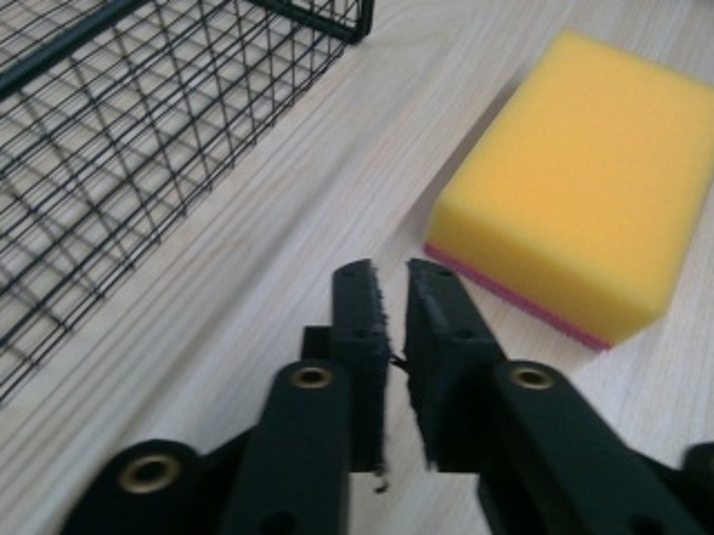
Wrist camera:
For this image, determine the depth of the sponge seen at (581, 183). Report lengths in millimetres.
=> 151 millimetres
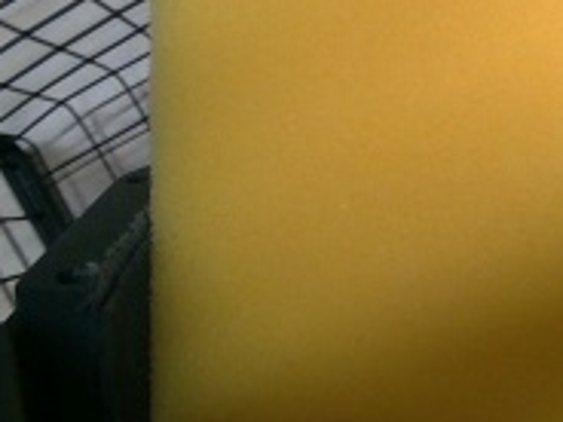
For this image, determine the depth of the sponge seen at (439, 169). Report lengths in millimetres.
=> 66 millimetres
